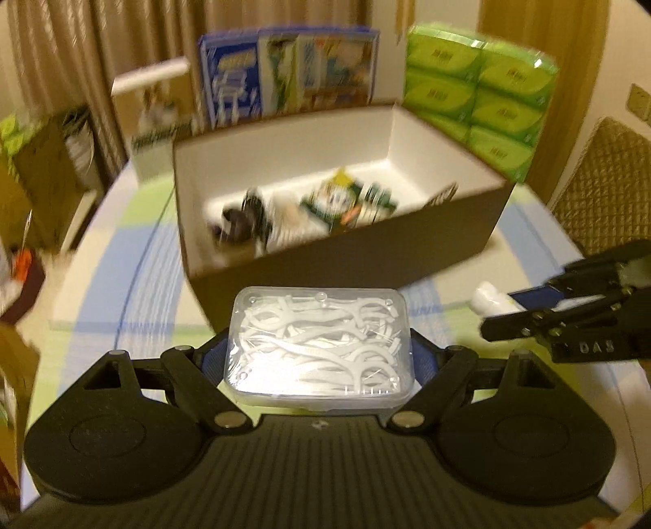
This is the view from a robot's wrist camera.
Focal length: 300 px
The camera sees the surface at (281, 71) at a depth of 40.4 cm.
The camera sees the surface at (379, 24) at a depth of 93.6 cm.
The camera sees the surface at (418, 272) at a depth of 31.7 cm.
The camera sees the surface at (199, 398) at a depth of 6.8 cm.
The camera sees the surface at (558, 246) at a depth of 37.4 cm.
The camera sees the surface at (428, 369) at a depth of 10.9 cm.
